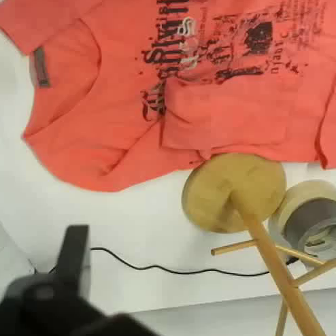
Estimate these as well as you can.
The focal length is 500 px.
**Question:** From where this photo was taken, how far away is the dark lettering at 258,38?
(1) 0.263 m
(2) 0.659 m
(3) 0.166 m
(4) 0.417 m
**Answer:** (2) 0.659 m

**Question:** I need to know if the sweatshirt at 209,50 is closer than 0.4 m to the camera.
(1) Yes
(2) No
**Answer:** (2) No

**Question:** In this picture, how far from the camera is the mug tree at 209,196?
(1) 1.221 m
(2) 2.991 m
(3) 1.911 m
(4) 0.780 m
**Answer:** (4) 0.780 m

**Question:** depth check: pixel 69,332 vs pixel 179,231, which is farther
(1) pixel 179,231
(2) pixel 69,332
**Answer:** (1) pixel 179,231

**Question:** From the viewpoint of this shot, is pixel 64,155 under 0.3 m away?
(1) Yes
(2) No
**Answer:** (2) No

